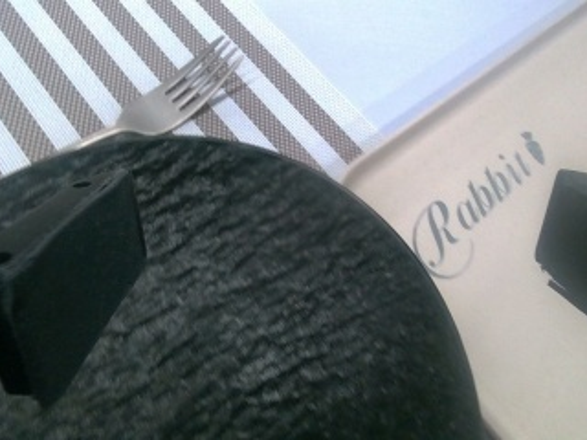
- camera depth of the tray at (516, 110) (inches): 8.3
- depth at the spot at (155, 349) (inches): 5.6
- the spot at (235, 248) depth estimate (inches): 6.1
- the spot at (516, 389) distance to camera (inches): 6.2
